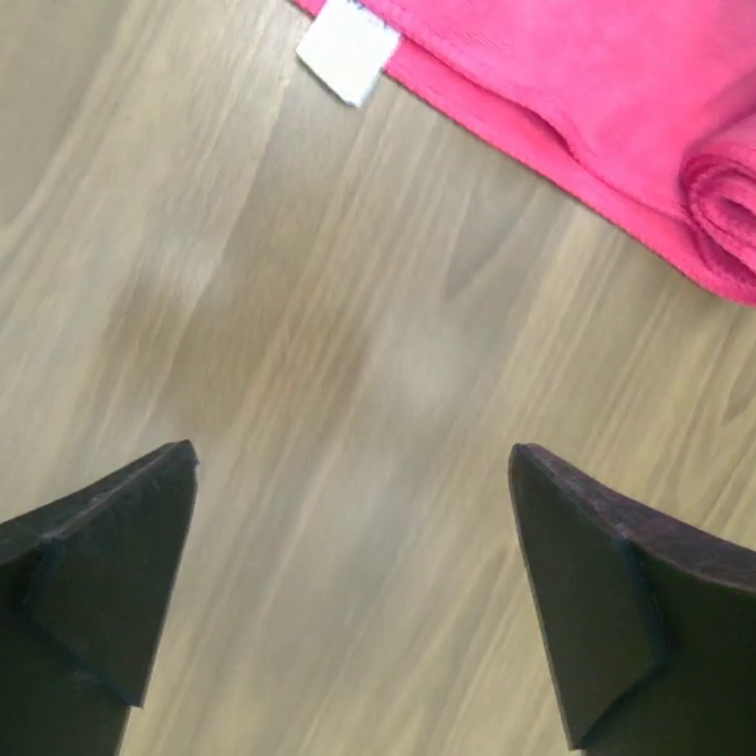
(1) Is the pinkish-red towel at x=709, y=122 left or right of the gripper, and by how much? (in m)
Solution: right by 0.127m
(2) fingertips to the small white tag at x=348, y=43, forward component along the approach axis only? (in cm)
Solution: 13.2cm
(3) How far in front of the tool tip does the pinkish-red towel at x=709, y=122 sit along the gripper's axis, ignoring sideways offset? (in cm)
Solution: 13.1cm
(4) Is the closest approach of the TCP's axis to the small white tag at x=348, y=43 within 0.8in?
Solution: no
